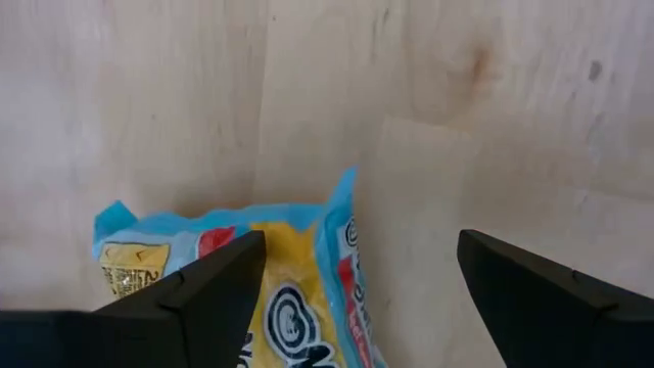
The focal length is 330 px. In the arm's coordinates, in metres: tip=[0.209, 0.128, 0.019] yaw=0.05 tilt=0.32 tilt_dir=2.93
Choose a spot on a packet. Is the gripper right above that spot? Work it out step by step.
Packet: pixel (310, 331)
Where the gripper would land: (360, 241)
Offset right in the image ≈ -0.010 m
Offset up in the image ≈ -0.022 m
Image right, in the arm's axes = (cos(yaw), sin(yaw)) = (cos(0.05), sin(0.05)) = (0.999, 0.050)
Image up, in the arm's axes = (-sin(yaw), cos(yaw)) = (-0.050, 0.999)
Move = offset right × image right + offset up × image up = -0.010 × (0.999, 0.050) + (-0.022) × (-0.050, 0.999) = (-0.009, -0.022) m
Goal = tip + move = (0.209, 0.128) + (-0.009, -0.022) = (0.200, 0.106) m
Distance to move = √((-0.009)² + (-0.022)²) = 0.024 m
Lined up (within 0.02 m)? 0.024 ≥ 0.02, so no
